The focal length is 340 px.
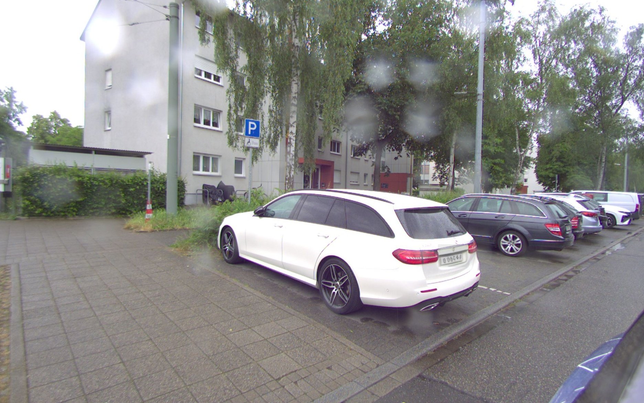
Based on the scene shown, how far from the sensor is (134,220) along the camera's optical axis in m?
9.62

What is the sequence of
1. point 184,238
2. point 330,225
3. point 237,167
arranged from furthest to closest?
point 237,167
point 184,238
point 330,225

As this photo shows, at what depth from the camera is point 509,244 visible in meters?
8.58

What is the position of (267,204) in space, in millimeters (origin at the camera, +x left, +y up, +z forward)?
(923, -43, 5798)

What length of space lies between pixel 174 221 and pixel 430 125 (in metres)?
20.4

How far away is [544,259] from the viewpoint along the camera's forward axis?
8.05 m

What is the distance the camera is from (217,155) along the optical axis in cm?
2068

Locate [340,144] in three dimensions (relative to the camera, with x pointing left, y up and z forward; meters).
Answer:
(-1.76, 5.29, 32.90)

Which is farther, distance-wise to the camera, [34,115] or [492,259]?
[34,115]

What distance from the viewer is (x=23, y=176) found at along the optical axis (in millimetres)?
10403

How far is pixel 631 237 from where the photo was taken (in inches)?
513

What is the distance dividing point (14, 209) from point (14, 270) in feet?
25.8

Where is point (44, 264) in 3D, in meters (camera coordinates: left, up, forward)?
(4.52, -0.99, 5.49)

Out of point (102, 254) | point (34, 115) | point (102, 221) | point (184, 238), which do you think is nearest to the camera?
point (102, 254)

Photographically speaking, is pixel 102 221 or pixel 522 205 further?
pixel 102 221

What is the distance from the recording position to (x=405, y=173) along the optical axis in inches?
1521

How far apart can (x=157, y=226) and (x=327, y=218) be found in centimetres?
666

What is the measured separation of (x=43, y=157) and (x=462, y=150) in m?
27.8

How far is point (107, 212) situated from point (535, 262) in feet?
42.6

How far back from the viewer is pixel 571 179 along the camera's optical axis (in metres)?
60.6

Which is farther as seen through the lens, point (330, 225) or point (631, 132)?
point (631, 132)

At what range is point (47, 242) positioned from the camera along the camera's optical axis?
7191mm

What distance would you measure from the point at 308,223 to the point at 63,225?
8.60 m
